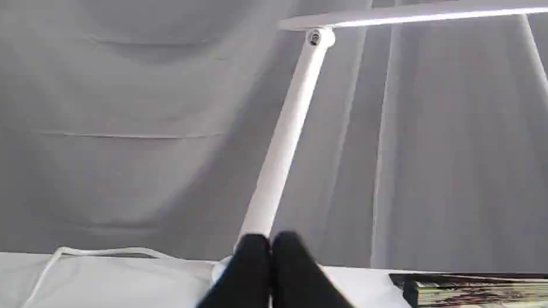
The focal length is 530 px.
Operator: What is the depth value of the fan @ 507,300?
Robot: Approximately 2.2 ft
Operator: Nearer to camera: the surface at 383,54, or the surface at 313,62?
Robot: The surface at 313,62
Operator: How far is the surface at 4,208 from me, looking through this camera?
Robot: Approximately 4.5 ft
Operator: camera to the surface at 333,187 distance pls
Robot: Approximately 4.9 ft
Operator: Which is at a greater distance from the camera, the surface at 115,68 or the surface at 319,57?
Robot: The surface at 115,68
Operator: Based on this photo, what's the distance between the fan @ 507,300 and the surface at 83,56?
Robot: Approximately 3.6 ft
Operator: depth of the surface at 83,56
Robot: Approximately 4.3 ft
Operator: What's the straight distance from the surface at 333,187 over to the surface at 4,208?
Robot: Approximately 2.9 ft
